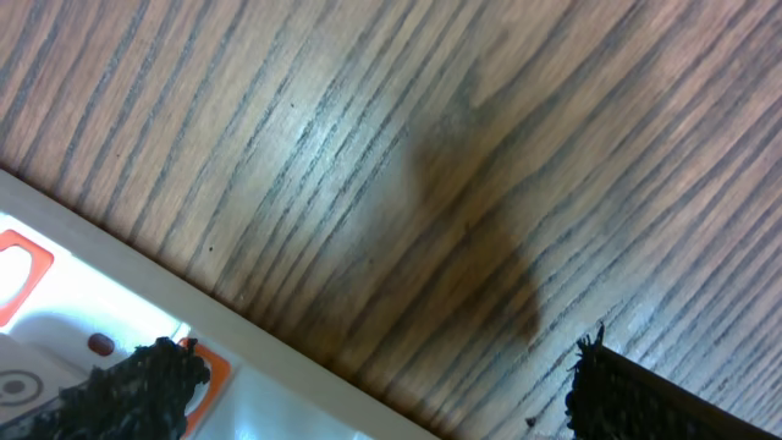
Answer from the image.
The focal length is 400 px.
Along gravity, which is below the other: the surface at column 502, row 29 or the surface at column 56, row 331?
surface at column 502, row 29

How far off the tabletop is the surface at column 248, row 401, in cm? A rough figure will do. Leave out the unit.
2

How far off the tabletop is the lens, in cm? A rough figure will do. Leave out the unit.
11

